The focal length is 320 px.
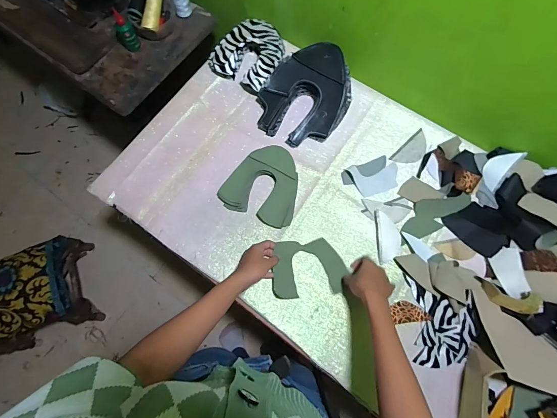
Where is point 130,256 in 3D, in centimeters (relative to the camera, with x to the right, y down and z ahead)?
(-70.1, 22.0, 148.1)

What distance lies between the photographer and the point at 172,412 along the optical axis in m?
0.26

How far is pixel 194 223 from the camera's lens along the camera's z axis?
2.351ft

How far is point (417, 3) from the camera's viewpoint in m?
0.58

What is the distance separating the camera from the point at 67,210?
5.147 feet

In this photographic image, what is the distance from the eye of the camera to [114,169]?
73.4 cm

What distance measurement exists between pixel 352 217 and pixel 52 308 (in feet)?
3.44

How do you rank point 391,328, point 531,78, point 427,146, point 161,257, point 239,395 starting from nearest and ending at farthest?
point 239,395 < point 391,328 < point 531,78 < point 427,146 < point 161,257

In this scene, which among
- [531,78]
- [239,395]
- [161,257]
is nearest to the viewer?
[239,395]

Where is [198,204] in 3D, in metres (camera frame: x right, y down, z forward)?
(-0.186, -0.012, 0.726)

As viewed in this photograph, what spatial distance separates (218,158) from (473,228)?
1.912 ft

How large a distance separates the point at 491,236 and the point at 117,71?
1.00m

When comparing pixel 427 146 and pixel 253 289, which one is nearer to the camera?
pixel 253 289

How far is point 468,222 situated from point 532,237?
4.25 inches

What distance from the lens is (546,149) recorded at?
0.68 meters

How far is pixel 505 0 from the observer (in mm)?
508

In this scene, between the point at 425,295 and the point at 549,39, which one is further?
the point at 425,295

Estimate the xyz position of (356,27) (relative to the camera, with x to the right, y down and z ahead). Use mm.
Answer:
(170, -404, 690)

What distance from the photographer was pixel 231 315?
1392 mm

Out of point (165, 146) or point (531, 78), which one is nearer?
point (531, 78)

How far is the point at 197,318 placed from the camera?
47.2 centimetres

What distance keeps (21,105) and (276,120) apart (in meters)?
1.80

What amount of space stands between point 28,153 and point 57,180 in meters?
0.30
